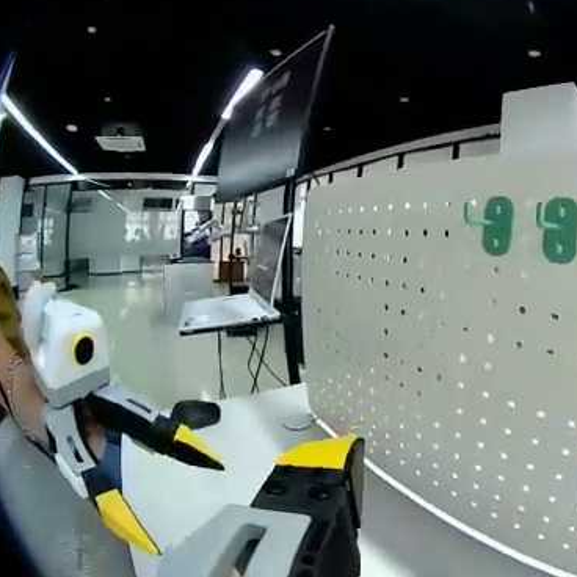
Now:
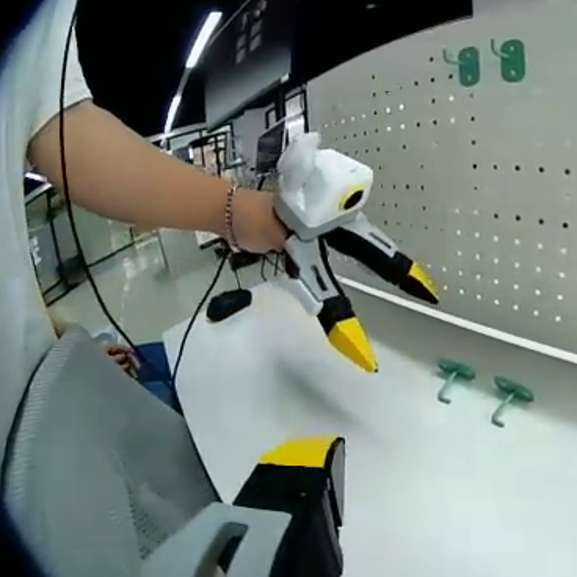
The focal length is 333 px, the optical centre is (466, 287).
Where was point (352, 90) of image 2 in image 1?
[350, 217]
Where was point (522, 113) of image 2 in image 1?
[564, 312]
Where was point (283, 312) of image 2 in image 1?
[249, 451]
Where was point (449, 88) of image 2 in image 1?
[467, 251]
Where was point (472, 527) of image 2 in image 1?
out of view
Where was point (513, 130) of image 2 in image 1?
[547, 333]
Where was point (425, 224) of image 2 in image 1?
[418, 412]
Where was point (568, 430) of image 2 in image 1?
out of view
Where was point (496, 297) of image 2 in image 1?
[495, 510]
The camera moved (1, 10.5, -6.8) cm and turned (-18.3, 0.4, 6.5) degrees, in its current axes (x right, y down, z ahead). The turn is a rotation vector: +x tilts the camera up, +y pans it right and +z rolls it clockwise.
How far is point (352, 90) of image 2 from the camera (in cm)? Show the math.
In image 1: (350, 217)
Lens distortion: too large to triangulate
Depth by eye: about 39.3 cm
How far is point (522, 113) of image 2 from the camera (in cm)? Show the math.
In image 1: (564, 312)
Lens distortion: too large to triangulate
Depth by eye: about 28.2 cm
